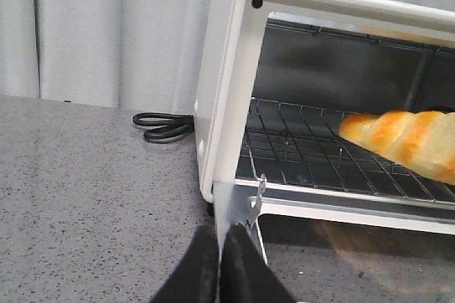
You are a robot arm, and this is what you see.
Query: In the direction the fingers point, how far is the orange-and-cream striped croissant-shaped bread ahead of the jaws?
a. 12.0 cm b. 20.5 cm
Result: b
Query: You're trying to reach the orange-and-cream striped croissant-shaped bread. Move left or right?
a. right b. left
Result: a
